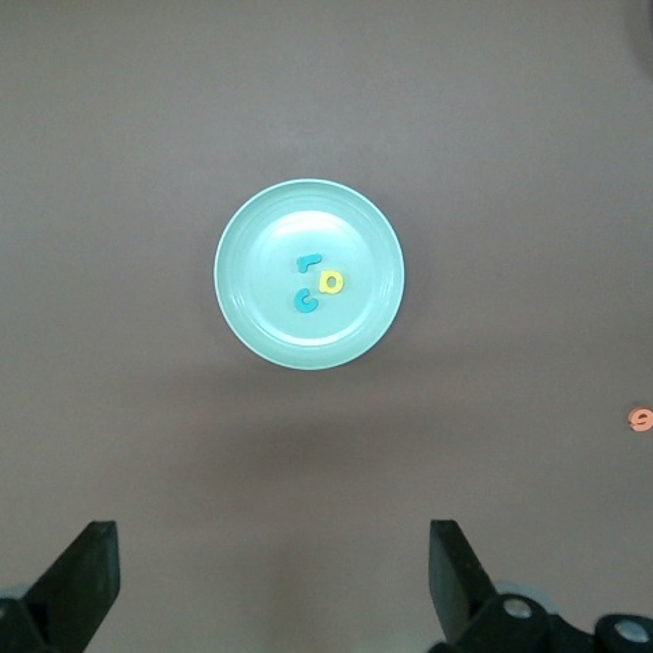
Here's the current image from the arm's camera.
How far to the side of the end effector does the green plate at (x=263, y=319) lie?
Should be 1.6 inches to the left.
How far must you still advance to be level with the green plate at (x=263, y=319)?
The green plate at (x=263, y=319) is 16.3 inches ahead.
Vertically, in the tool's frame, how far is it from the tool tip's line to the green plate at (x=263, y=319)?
You need 1.6 inches up.
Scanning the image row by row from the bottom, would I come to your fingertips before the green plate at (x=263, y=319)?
Yes.
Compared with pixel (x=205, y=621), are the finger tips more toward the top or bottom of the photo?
The finger tips are closer to the top edge than pixel (x=205, y=621).
